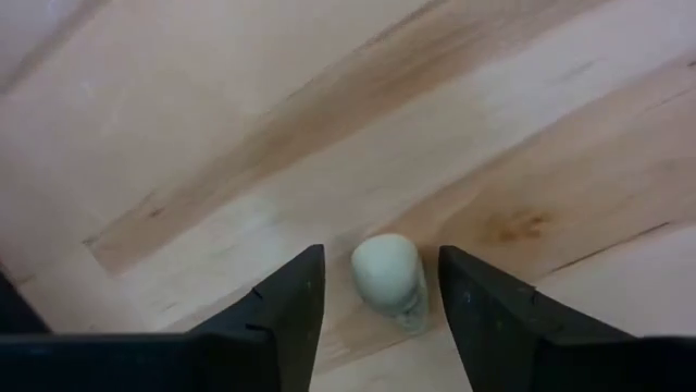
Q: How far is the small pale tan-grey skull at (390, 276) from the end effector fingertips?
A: 8mm
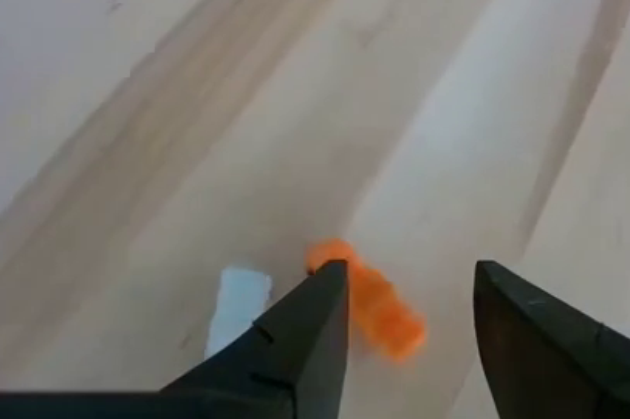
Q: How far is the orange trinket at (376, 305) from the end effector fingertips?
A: 20mm
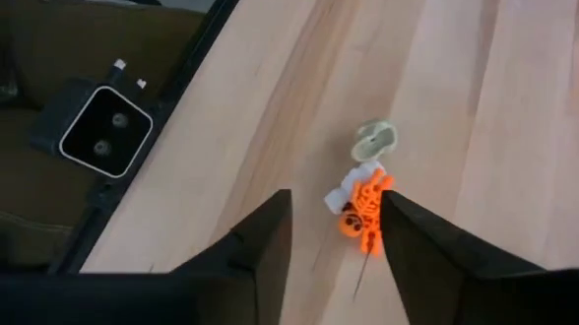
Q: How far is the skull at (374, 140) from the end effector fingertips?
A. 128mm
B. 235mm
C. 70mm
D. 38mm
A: C.
